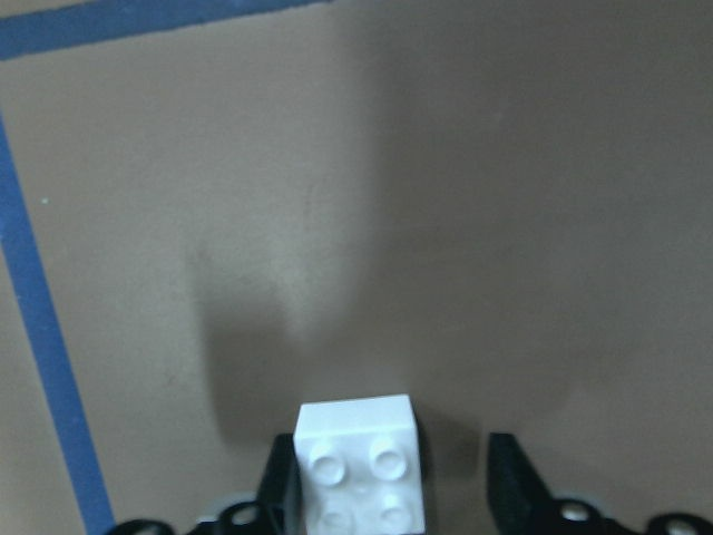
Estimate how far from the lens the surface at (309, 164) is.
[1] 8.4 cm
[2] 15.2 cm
[2] 15.2 cm
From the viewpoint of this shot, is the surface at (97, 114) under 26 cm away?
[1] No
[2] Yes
[2] Yes
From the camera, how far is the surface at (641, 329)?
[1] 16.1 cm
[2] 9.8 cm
[1] 16.1 cm
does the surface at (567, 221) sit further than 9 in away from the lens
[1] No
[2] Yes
[1] No
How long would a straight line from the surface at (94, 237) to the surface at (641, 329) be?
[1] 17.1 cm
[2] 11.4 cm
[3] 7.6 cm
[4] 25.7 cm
[1] 17.1 cm
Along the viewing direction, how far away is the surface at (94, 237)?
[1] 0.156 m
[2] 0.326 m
[1] 0.156 m
